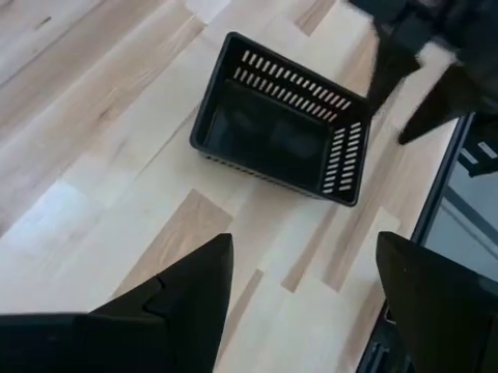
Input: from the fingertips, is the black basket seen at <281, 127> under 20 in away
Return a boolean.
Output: True
